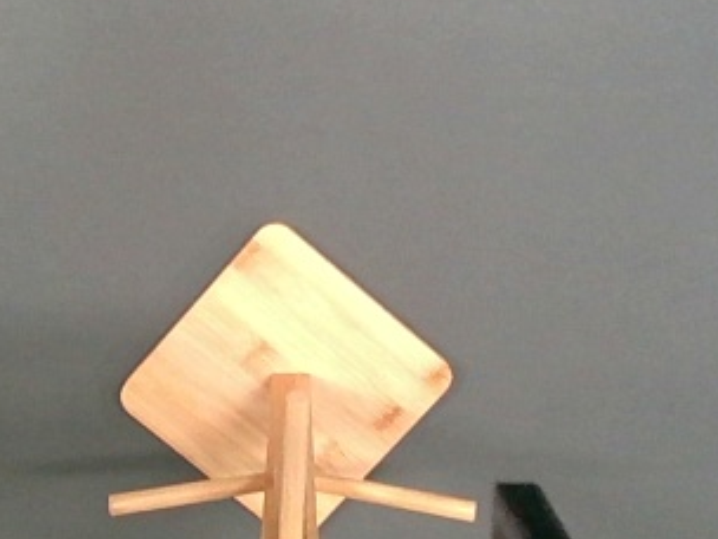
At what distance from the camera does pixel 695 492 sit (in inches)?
25.75

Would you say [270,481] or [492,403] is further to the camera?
[492,403]

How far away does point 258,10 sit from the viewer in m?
0.56

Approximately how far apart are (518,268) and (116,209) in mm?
262

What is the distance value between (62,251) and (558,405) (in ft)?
1.12

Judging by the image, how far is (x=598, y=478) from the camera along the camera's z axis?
646 millimetres

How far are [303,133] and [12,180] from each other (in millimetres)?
189

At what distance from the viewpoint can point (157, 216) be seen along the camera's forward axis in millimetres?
578

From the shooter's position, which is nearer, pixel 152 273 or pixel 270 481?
pixel 270 481

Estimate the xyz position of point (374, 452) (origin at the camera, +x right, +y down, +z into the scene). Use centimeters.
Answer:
(0.8, 11.9, 61.8)

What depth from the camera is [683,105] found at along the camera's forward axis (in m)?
0.59

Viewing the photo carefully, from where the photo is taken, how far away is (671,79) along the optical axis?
58.8 centimetres

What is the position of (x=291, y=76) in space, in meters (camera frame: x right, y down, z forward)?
(-0.043, -0.121, 0.566)

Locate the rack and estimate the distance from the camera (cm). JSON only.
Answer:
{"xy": [284, 360], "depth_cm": 59.8}

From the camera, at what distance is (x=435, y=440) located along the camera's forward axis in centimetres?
63.0

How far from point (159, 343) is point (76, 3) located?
0.22 meters

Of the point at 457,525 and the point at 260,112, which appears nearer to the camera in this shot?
the point at 260,112

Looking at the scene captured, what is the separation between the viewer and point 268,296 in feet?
1.93
